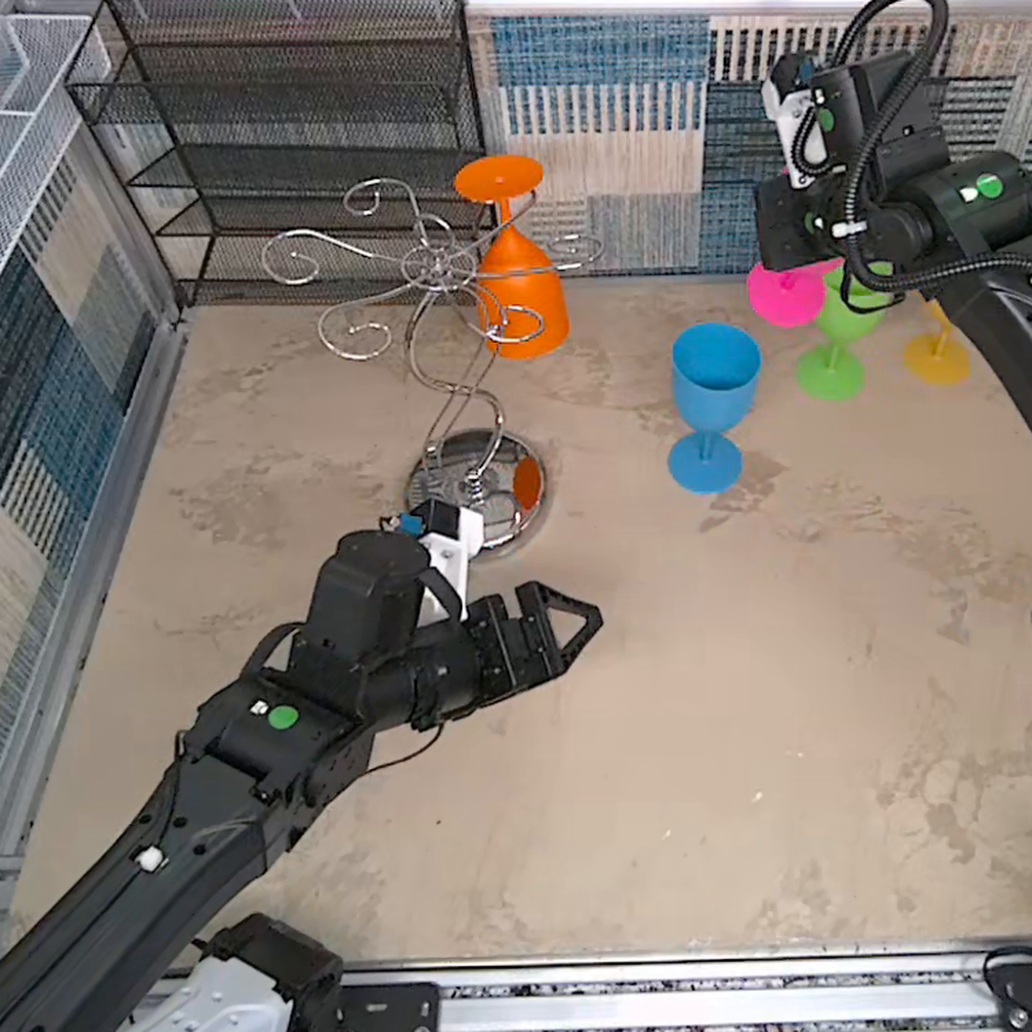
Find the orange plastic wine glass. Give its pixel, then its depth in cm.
(523, 304), 93.6 cm
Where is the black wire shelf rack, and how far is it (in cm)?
(267, 147), 112.2 cm
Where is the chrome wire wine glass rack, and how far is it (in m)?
(443, 277), 0.797 m
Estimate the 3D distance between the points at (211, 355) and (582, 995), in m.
0.778
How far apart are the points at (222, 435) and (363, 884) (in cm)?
49.5
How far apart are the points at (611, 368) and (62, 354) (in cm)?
56.2
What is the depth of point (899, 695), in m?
0.917
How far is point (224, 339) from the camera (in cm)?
121.2
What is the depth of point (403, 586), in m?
0.614
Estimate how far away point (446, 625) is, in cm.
65.7
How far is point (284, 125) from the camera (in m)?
1.104
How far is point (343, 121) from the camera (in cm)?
110.3
